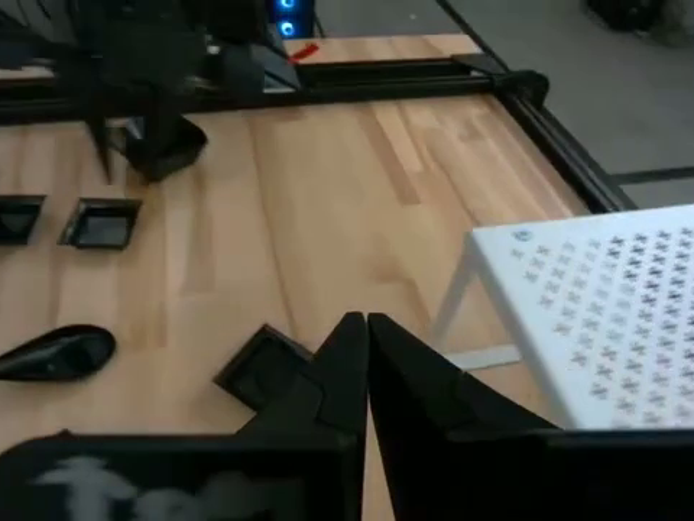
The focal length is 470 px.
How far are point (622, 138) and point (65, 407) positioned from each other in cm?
244.0

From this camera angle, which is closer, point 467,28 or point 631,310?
point 631,310

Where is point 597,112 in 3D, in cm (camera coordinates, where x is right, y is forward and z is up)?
(120.9, 229.7, 71.5)

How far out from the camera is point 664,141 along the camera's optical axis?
7.180 ft

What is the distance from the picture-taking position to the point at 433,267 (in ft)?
1.48

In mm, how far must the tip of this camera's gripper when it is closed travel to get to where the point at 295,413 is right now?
49

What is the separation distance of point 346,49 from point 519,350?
0.59 metres

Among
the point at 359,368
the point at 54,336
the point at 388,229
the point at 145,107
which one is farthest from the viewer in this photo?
the point at 388,229

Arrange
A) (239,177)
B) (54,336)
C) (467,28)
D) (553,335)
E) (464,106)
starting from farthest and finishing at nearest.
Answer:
(467,28) > (464,106) > (239,177) > (54,336) > (553,335)

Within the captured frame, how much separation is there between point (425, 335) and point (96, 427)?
10.23 inches

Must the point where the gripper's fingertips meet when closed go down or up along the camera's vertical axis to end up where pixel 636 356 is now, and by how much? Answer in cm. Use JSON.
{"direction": "down", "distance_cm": 2.7}

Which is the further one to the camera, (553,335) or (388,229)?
(388,229)

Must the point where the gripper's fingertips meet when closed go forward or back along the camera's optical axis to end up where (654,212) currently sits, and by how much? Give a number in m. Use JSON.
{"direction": "forward", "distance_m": 0.182}

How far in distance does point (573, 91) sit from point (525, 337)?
101.98 inches

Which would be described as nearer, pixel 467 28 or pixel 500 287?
pixel 500 287

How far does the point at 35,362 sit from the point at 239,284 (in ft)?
0.54

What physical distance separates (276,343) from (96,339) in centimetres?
13.9

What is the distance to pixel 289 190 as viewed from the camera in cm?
50.3

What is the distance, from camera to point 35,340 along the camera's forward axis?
343 millimetres

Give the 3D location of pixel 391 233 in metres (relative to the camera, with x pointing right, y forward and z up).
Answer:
(0.043, 0.474, 0.027)

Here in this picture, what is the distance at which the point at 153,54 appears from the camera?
0.27m

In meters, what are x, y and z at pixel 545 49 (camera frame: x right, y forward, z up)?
(1.132, 2.704, 1.201)

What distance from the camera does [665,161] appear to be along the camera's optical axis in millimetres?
2086

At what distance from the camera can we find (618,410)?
0.668 ft

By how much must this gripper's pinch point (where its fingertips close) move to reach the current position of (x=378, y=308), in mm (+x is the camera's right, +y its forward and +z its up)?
(20, 305, -24)

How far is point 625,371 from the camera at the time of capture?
21.6 centimetres

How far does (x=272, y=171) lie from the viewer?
20.46 inches
